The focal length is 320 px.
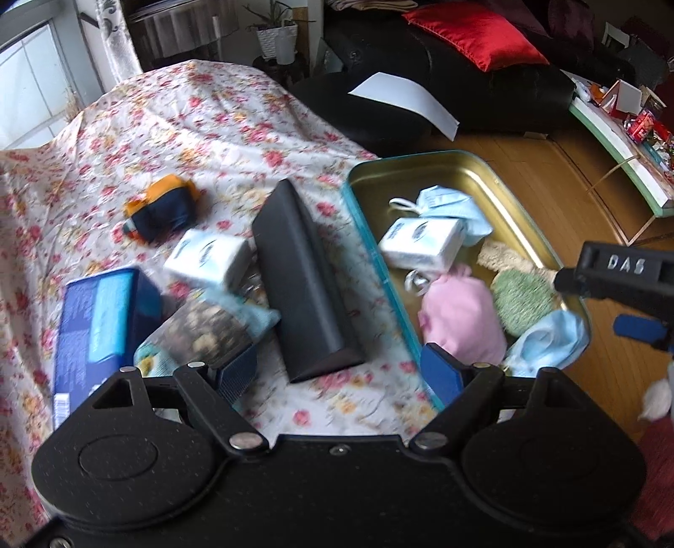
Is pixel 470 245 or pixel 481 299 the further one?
pixel 470 245

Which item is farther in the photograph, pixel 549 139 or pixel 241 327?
pixel 549 139

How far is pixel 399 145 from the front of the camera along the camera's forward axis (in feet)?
1.88

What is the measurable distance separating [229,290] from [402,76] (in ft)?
2.59

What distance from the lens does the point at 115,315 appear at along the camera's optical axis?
193 millimetres

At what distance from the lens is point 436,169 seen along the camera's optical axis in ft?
1.22

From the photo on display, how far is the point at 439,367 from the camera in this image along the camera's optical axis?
0.11 meters

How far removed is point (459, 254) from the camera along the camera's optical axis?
316mm

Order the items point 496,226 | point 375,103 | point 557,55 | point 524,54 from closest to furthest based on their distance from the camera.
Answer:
point 496,226
point 375,103
point 524,54
point 557,55

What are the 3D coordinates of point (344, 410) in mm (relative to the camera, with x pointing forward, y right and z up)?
(220, 4, -102)

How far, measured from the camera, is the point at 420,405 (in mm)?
231

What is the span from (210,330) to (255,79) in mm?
506

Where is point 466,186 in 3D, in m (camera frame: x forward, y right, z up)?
(0.371, 0.164, 0.113)

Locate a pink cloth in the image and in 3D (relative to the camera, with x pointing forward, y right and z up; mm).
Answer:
(459, 312), at (228, 92, -29)

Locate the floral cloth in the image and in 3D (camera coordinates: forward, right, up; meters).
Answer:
[190, 127], at (0.399, -0.224, 0.222)

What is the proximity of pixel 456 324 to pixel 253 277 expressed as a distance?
0.559 feet

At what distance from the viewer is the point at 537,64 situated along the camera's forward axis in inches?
29.97

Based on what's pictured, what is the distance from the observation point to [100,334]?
0.18m

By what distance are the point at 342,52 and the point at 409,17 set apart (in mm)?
336
